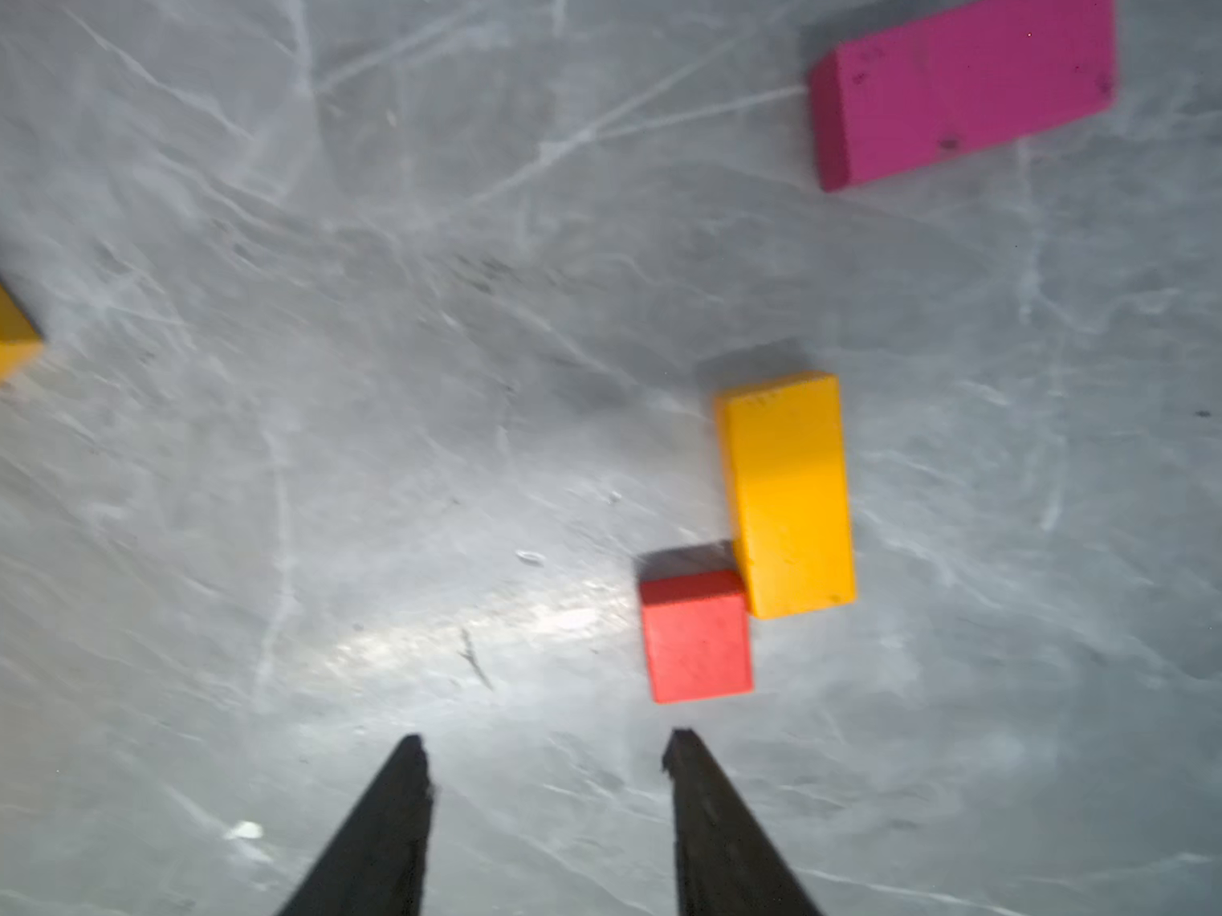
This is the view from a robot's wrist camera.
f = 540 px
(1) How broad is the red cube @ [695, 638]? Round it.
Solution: Maybe 0.03 metres.
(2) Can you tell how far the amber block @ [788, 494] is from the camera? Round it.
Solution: Somewhere near 0.15 metres.
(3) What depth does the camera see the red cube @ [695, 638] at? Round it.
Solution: Maybe 0.16 metres.
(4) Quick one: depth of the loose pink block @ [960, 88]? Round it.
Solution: That's 0.12 metres.
